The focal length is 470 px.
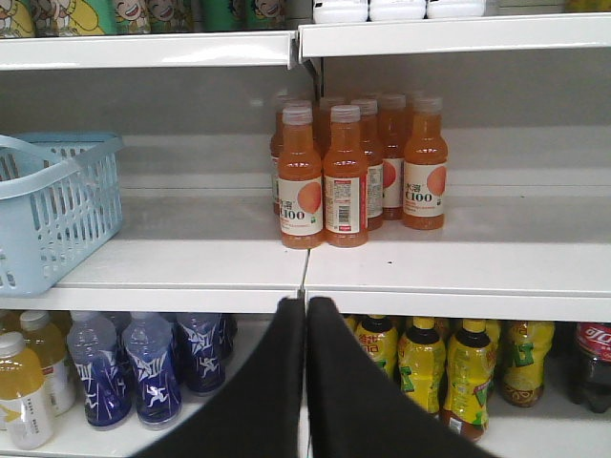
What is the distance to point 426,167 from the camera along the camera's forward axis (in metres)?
0.692

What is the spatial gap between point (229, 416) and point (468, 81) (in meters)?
0.836

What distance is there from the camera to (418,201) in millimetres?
715

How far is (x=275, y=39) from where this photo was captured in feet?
1.550

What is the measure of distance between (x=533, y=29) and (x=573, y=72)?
419 mm

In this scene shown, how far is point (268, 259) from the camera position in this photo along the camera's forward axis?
0.659 meters

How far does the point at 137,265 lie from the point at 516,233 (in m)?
0.547

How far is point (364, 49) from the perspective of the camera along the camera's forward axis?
1.506 ft

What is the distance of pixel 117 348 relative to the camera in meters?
0.753

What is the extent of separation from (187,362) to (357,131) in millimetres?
484

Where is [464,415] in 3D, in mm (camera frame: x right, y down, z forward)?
(236, 293, 694)

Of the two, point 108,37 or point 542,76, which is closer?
point 108,37

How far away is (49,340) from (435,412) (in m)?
0.611

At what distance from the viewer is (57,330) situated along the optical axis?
0.778m

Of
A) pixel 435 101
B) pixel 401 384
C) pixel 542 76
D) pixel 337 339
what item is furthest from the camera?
pixel 542 76

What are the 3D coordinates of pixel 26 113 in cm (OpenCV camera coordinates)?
(-52.2, -19.4, 90.1)

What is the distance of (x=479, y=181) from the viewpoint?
85.9 cm

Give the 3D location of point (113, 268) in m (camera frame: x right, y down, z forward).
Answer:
(-0.257, 0.073, 0.646)

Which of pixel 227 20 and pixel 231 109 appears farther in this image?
pixel 231 109

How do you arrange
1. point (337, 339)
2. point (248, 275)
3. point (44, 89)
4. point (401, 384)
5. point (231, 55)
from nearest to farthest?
point (337, 339) → point (231, 55) → point (248, 275) → point (401, 384) → point (44, 89)

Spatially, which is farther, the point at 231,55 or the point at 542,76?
the point at 542,76

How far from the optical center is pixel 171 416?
766 millimetres

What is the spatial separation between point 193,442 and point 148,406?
77.6 centimetres
